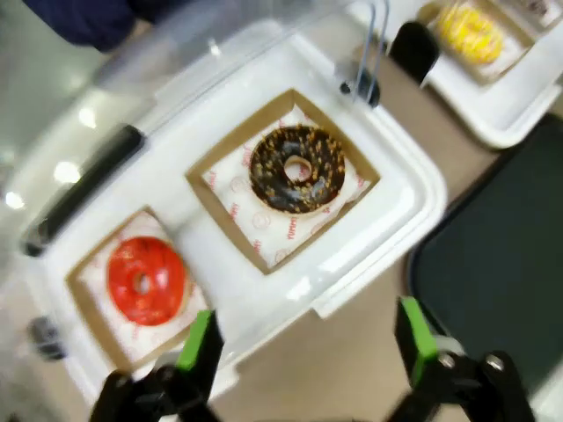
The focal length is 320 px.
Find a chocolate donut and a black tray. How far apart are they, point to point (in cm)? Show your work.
Chocolate donut: pixel (305, 144), depth ~ 30.0 cm
Black tray: pixel (486, 272), depth ~ 29.7 cm
Difference in the image plane ~ 24.0 cm
Depth difference = 30.0 - 29.7 = 0.3 cm
Straight-line distance = sqrt(difference in the image plane**2 + depth difference**2) = sqrt(24.0**2 + 0.3**2) = 24.0 cm
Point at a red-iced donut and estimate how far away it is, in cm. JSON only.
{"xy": [145, 268], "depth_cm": 28.7}
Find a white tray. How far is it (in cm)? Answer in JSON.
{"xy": [257, 305], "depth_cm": 31.1}
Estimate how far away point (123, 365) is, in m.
0.300
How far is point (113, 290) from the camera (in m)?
0.292
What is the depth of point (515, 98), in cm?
31.3
